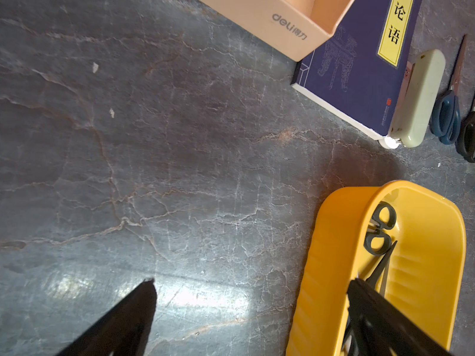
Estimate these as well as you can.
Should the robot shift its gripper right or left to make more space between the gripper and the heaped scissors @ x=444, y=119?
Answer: left
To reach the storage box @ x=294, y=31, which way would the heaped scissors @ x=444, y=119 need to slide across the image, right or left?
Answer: left
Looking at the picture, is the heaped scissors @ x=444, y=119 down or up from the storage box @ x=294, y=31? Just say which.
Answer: down
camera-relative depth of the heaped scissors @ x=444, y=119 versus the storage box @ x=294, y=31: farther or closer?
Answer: farther
